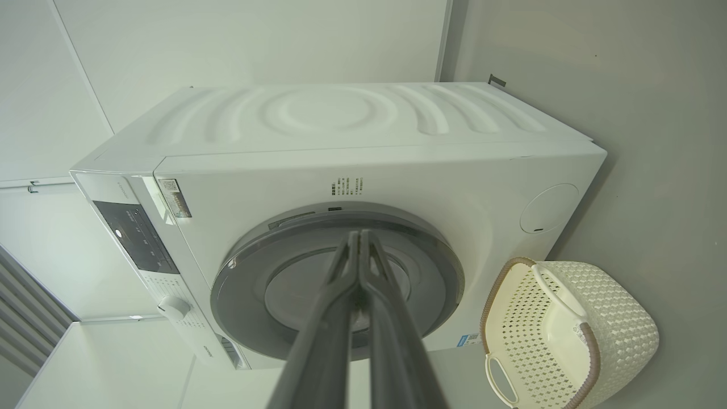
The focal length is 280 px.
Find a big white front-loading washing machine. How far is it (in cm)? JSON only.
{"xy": [230, 186], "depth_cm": 38.1}
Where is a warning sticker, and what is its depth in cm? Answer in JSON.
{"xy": [468, 338], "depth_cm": 71.6}
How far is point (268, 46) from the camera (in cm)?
80.3
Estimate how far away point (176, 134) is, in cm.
42.9
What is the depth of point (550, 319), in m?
0.598
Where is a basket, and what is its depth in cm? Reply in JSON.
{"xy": [556, 359], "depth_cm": 55.8}
